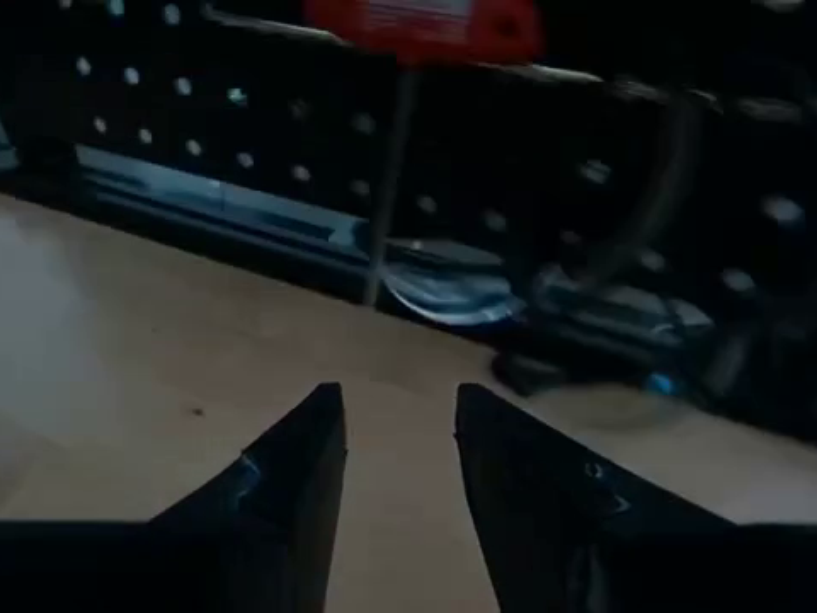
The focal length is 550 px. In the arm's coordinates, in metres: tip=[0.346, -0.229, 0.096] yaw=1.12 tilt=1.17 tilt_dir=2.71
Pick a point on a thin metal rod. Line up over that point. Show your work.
Thin metal rod: at (407, 79)
Going straight down, the gripper lands at: (394, 601)
Gap right in the image ~ 0.015 m
Gap up in the image ~ 0.158 m
Image right, in the arm's axes = (cos(yaw), sin(yaw)) = (cos(1.12), sin(1.12)) = (0.436, 0.900)
Image up, in the arm's axes = (-sin(yaw), cos(yaw)) = (-0.900, 0.436)
Move = gap right * image right + gap up * image up = 0.015 * (0.436, 0.900) + 0.158 * (-0.900, 0.436) = (-0.136, 0.082) m
New position = tip + move = (0.346, -0.229) + (-0.136, 0.082) = (0.210, -0.147) m
Length of the move = sqrt((-0.136)**2 + 0.082**2) = 0.159 m
Lined up already (within 0.02 m)? 0.159 >= 0.02, so no
